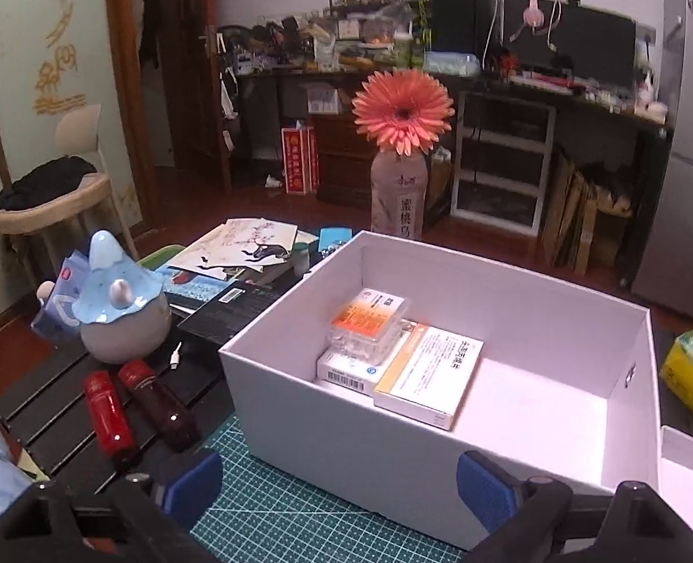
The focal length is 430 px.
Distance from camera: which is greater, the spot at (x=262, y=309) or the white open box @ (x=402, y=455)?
The spot at (x=262, y=309)
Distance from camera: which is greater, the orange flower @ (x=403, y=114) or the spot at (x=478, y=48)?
The spot at (x=478, y=48)
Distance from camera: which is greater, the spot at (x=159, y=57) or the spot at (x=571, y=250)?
The spot at (x=159, y=57)
